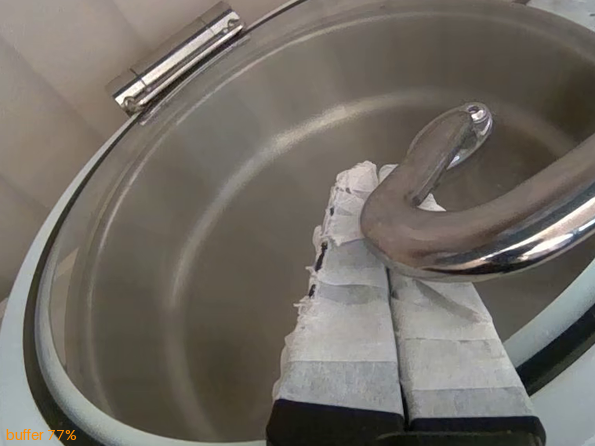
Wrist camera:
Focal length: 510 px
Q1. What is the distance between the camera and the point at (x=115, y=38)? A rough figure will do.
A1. 0.41 m

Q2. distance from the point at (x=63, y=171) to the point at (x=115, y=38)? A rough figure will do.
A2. 0.12 m

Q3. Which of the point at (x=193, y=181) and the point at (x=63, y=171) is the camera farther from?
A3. the point at (x=63, y=171)

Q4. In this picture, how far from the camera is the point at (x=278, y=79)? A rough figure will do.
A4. 0.38 m

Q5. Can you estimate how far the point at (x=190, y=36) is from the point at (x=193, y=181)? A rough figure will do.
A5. 0.11 m

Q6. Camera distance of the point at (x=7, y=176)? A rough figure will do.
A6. 0.43 m

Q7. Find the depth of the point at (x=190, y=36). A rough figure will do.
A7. 0.39 m

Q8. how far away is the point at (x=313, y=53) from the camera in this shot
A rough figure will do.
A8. 0.36 m

